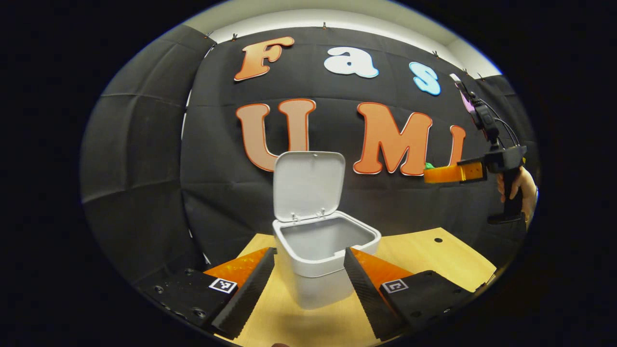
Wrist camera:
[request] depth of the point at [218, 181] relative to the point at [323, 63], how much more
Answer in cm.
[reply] 13.5 centimeters
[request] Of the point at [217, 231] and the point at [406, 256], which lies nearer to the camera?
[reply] The point at [406, 256]
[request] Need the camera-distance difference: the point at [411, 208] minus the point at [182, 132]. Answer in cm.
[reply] 15.5 centimeters
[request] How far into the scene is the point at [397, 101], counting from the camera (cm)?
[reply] 49.8 centimeters
